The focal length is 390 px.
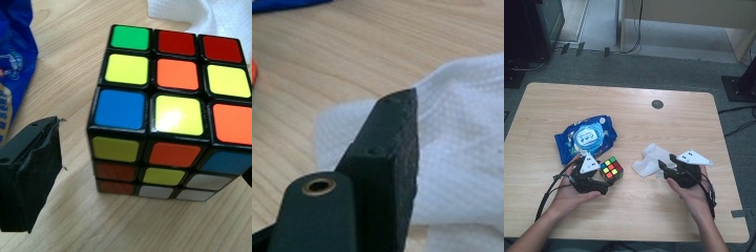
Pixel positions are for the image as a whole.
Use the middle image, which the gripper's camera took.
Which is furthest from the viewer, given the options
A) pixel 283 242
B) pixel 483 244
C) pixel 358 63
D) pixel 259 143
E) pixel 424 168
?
pixel 358 63

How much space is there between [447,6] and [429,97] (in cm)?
8.2

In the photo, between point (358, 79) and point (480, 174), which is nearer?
point (480, 174)

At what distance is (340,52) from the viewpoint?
0.241m

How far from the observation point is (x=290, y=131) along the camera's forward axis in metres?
0.213

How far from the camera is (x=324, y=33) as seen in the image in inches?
10.03

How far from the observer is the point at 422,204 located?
0.167m

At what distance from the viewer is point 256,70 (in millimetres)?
240

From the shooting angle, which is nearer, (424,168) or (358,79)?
(424,168)

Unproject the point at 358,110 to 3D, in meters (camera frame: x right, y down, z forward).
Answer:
(-0.009, -0.009, 0.206)

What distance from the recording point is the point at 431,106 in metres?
0.198

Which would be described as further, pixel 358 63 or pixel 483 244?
pixel 358 63

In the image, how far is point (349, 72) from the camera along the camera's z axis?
230 mm

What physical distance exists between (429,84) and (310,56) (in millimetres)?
82

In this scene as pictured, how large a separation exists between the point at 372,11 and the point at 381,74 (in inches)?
2.29

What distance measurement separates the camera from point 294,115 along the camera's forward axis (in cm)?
21.9

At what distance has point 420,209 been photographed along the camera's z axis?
0.546 ft

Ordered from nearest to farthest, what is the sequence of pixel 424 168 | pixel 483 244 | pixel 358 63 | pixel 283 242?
1. pixel 283 242
2. pixel 483 244
3. pixel 424 168
4. pixel 358 63

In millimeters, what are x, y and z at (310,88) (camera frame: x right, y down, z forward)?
(-36, -21, 228)

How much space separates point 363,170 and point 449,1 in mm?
206

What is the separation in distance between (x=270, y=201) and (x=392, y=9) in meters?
0.139

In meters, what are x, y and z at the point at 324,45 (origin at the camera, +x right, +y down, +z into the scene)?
(-0.032, -0.050, 0.248)
